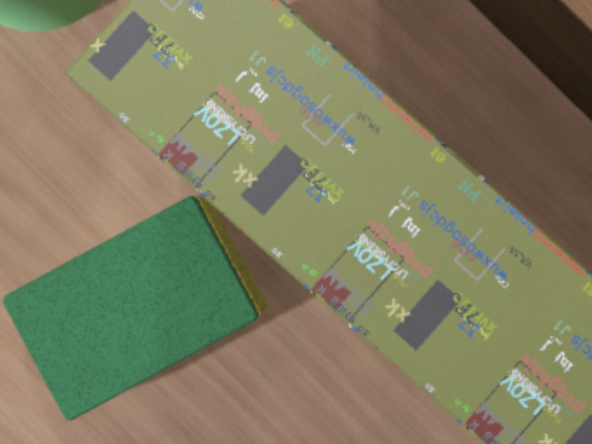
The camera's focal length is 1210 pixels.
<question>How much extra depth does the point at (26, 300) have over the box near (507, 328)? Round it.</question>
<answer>Approx. 7 in.</answer>
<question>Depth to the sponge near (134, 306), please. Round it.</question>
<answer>Approx. 19 in.</answer>
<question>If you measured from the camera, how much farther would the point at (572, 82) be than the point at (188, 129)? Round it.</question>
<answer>Approx. 6 in.</answer>
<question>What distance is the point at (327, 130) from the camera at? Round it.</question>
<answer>Approx. 13 in.</answer>
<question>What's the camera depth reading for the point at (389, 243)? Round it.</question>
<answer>Approx. 13 in.</answer>
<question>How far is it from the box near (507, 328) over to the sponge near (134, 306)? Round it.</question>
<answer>Approx. 8 in.</answer>
